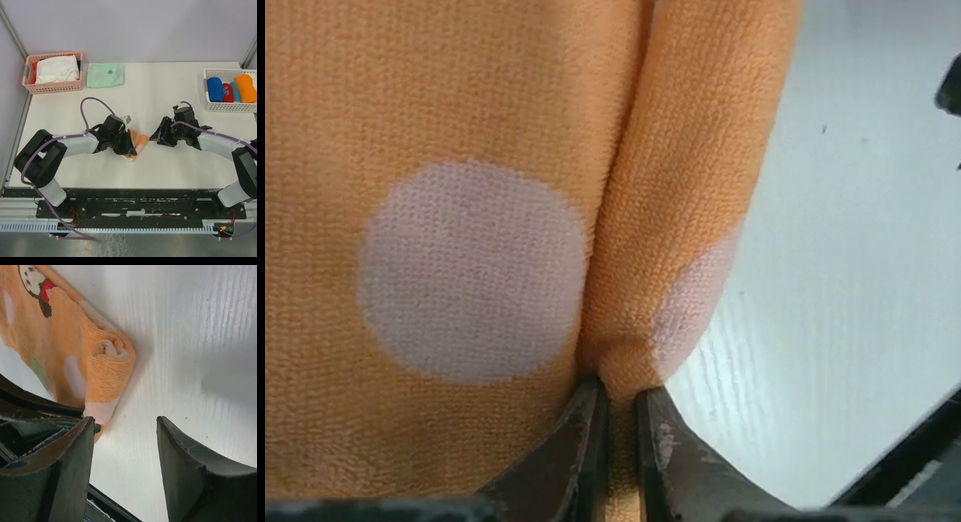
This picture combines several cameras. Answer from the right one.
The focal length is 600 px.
need to line the fingers up with the cloth at pixel (310, 183), which way, left or right? Format: JSON
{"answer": "left"}
